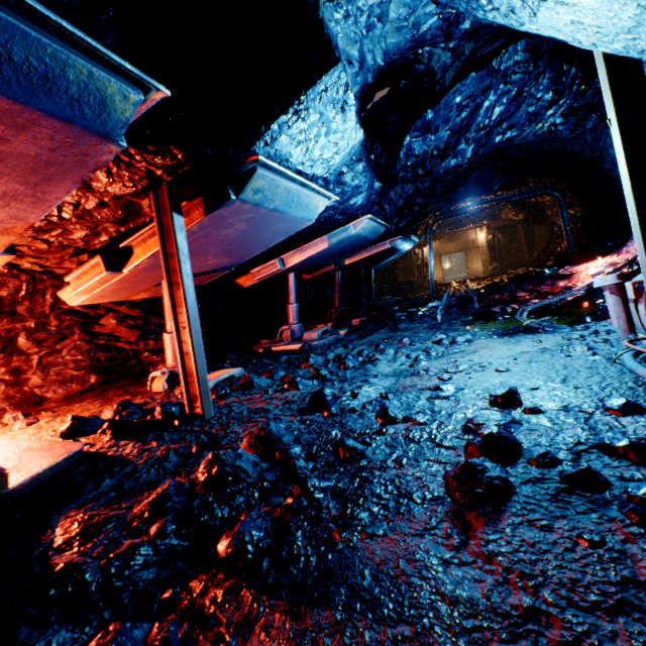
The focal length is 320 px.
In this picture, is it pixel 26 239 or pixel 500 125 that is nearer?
pixel 26 239

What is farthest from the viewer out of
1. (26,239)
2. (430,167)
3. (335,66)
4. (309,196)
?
(430,167)

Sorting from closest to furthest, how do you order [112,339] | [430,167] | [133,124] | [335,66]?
[133,124]
[335,66]
[112,339]
[430,167]

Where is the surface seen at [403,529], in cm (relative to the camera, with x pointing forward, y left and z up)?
(139, -35, -89)

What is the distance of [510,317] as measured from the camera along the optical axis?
657 cm

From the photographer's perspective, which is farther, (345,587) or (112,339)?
(112,339)

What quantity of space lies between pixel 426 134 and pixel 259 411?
621cm

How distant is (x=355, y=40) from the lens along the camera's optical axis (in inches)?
133

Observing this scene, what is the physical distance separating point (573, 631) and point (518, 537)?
1.09 feet

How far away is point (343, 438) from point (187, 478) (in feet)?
3.36

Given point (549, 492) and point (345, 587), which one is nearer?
point (345, 587)

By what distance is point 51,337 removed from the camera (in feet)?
16.3

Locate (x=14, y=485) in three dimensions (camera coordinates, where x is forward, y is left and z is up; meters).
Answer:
(1.92, 1.83, -0.96)

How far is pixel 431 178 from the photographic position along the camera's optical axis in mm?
7148

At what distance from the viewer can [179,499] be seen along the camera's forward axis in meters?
1.77

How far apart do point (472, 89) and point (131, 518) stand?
24.8 feet

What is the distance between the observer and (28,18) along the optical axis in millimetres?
1279

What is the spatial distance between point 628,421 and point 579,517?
97cm

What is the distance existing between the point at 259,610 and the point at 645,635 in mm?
1145

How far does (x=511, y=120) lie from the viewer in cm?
597

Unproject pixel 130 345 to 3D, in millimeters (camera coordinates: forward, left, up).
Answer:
(6180, 3679, -435)

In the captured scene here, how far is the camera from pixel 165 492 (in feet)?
5.73

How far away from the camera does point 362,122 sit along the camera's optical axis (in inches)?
284
